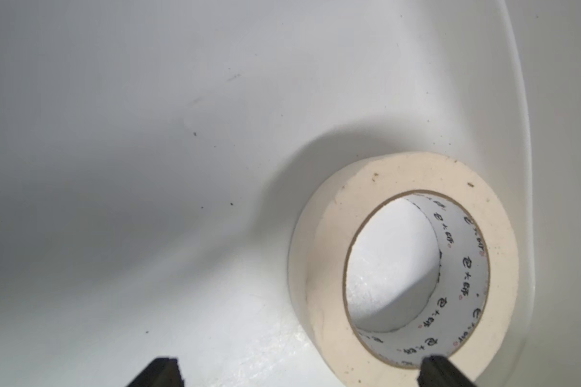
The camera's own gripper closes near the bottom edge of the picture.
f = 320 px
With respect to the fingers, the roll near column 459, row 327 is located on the right.
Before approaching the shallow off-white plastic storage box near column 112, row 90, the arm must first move 3.5 in left and 2.4 in up.
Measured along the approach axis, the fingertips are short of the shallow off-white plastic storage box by 3.8 in.
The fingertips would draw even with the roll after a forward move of 2.2 in.
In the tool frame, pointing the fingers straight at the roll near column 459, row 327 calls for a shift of 3.2 in right and 1.7 in down.
